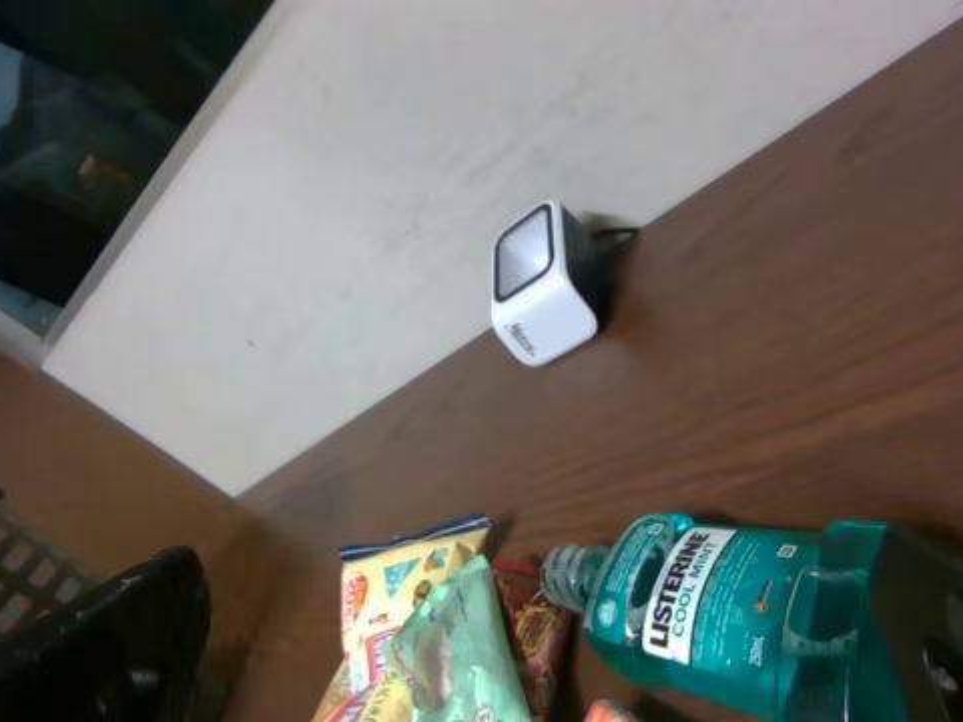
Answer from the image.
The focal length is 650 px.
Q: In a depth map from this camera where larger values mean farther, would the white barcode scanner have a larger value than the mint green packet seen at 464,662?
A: Yes.
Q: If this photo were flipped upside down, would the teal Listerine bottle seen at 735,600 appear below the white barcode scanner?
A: No.
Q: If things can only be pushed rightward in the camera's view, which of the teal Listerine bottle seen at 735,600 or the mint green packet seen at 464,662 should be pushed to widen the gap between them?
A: The teal Listerine bottle.
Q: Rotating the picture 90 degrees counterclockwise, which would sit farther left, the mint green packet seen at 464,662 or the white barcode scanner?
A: The white barcode scanner.
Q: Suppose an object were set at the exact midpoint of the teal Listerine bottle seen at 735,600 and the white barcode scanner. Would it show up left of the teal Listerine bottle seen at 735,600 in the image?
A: Yes.
